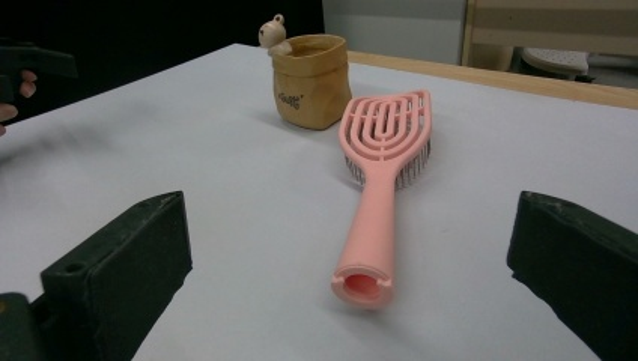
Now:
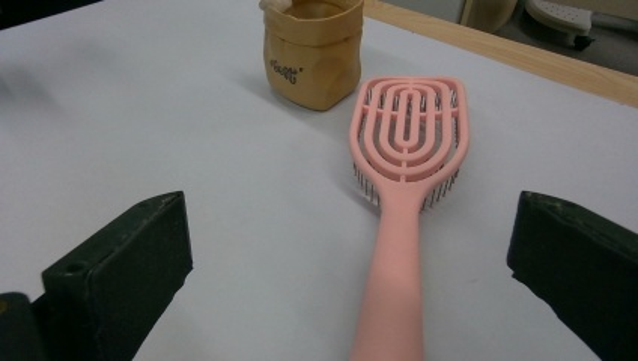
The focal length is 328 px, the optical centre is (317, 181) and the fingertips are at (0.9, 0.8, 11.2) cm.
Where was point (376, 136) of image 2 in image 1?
[360, 133]
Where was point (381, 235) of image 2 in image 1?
[363, 200]
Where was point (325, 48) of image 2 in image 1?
[319, 77]
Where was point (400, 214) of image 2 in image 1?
[378, 183]
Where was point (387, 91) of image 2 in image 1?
[370, 104]
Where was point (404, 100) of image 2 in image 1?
[383, 108]
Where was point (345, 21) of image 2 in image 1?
[332, 56]
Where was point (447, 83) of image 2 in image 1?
[417, 93]
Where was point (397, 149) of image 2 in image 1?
[377, 139]
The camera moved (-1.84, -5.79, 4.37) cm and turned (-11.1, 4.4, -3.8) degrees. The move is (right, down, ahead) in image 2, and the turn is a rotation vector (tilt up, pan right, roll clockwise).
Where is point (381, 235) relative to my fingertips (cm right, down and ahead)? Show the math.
Match in image 1: (363, 200)
Lens distortion: small
Without the rotation = (363, 200) rotated by (11.1, -4.4, 3.8) degrees = (338, 138)
Parallax in y = 138 - 235 = -97 px
Pixels from centre = 138 - 181 = -43 px
Depth = (focal length · move down - pixels from centre · move ahead) / parallax = (328 · (-5.79) - (-43) · 4.37) / (-97) = (-1899.12 - (-187.91)) / (-97) = -1711.21 / (-97) = 17.6 cm
Right of the camera = (x - centre x) · depth / focal length = (381 - 317) · 17.6 / 328 = 3.4 cm
Down from the camera = (y - centre y) · depth / focal length = (235 - 181) · 17.6 / 328 = 2.9 cm
Offset = (right, down, depth) - fingertips = (3.4, 2.9, 17.6) - (0.9, 0.8, 11.2) = (2.5, 2.1, 6.4) cm
Would closing now pinch that exact spot? no
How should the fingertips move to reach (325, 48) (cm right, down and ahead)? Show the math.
Match in image 1: (319, 77)
Lens distortion: small
Without the rotation = (319, 77) rotated by (11.1, -4.4, 3.8) degrees = (303, 1)
Parallax in y = 1 - 48 = -47 px
Pixels from centre = 1 - 181 = -180 px
Depth = (focal length · move down - pixels from centre · move ahead) / parallax = (328 · (-5.79) - (-180) · 4.37) / (-47) = (-1899.12 - (-786.6)) / (-47) = -1112.52 / (-47) = 23.7 cm
Right of the camera = (x - centre x) · depth / focal length = (325 - 317) · 23.7 / 328 = 0.6 cm
Down from the camera = (y - centre y) · depth / focal length = (48 - 181) · 23.7 / 328 = -9.6 cm
Offset = (right, down, depth) - fingertips = (0.6, -9.6, 23.7) - (0.9, 0.8, 11.2) = (-0.3, -10.4, 12.5) cm
Would closing now pinch that exact spot? no
